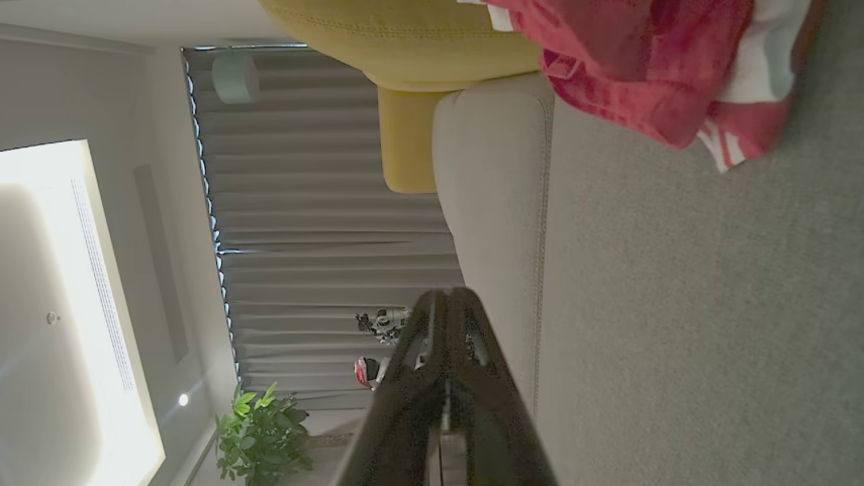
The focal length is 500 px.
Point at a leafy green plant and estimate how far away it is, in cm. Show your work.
Position in the image: (259, 443)
Endpoints: (220, 470), (297, 409)
Size in pixels = √((297 - 220)² + (470 - 409)²) = 98 px
True size ≈ 67.4 cm
Depth = focal length · true size / size in pixels = 500 · 67.4 / 98 = 343.9 cm
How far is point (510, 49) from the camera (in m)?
0.543
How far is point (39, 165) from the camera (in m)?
2.400
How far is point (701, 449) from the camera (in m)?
0.193
